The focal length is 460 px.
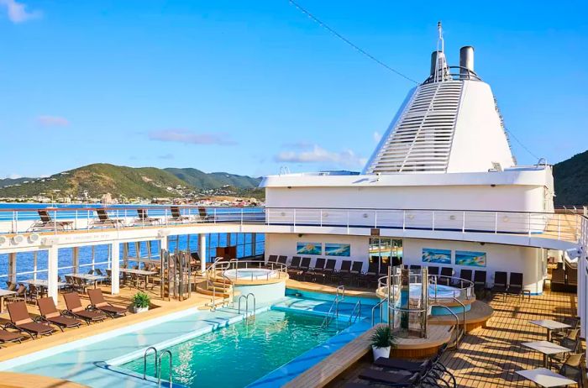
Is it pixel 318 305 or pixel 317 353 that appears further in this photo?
pixel 318 305

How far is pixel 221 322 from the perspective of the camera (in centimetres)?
1180

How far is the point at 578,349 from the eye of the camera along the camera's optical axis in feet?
24.6

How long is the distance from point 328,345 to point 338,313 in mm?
3114

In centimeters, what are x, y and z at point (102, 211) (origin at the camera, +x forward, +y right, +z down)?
(1509, -621, 56)

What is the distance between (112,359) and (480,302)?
8794 millimetres

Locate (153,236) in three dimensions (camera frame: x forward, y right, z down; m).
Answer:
(15.48, -4.69, 1.41)

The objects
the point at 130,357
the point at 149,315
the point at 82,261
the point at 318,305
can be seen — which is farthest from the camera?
the point at 82,261

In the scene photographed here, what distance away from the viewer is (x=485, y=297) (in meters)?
13.6

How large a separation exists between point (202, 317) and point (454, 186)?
932 cm

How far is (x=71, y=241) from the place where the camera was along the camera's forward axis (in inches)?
506

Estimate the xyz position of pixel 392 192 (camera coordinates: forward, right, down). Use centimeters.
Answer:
(1697, 360, -5)

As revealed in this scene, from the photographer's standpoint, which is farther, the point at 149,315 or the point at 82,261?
the point at 82,261

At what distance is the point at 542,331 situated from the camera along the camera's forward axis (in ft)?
33.1

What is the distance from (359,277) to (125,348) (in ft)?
27.7

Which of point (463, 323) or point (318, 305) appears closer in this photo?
point (463, 323)

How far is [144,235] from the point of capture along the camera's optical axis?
15.1 m

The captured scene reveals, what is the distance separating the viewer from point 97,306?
1148cm

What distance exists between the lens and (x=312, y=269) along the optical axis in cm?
1706

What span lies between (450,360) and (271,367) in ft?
11.1

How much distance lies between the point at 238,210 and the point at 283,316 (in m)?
8.35

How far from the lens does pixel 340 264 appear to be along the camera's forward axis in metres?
17.6

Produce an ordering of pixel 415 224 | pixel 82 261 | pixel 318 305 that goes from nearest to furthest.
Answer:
1. pixel 318 305
2. pixel 415 224
3. pixel 82 261
